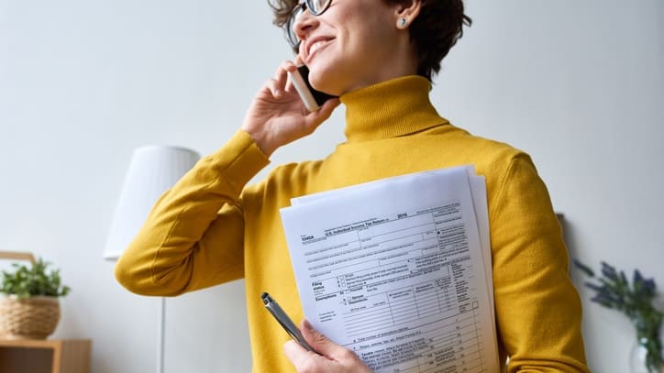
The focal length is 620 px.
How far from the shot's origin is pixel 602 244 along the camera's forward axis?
1.77 meters

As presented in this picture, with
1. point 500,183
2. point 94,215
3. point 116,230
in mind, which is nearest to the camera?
point 500,183

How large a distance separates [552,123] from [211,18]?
1174 mm

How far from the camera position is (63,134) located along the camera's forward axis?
2.16m

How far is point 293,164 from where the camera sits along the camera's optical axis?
3.36ft

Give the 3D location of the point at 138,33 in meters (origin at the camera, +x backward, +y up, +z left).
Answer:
(-2.19, 0.54, 0.68)

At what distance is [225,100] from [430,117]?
124 centimetres

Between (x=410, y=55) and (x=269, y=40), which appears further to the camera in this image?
(x=269, y=40)

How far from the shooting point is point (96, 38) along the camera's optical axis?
2207 mm

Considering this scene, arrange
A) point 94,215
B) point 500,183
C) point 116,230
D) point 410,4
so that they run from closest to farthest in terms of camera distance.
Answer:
point 500,183 < point 410,4 < point 116,230 < point 94,215

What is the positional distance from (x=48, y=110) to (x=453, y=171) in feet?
6.14

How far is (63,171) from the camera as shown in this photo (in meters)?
2.13

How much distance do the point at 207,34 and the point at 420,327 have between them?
168 centimetres

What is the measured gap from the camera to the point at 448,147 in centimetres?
86

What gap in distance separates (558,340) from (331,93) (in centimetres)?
49

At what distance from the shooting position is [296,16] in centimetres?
109

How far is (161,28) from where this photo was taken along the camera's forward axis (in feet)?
7.14

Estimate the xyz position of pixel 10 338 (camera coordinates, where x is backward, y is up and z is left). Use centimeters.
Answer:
(-181, -44, 93)

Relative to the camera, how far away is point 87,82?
7.15 ft

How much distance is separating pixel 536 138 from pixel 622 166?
0.84 feet

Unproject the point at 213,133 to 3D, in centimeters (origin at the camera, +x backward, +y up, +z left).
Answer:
(-205, 17, 39)

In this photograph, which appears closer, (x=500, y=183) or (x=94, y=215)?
(x=500, y=183)

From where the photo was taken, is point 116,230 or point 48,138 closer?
point 116,230
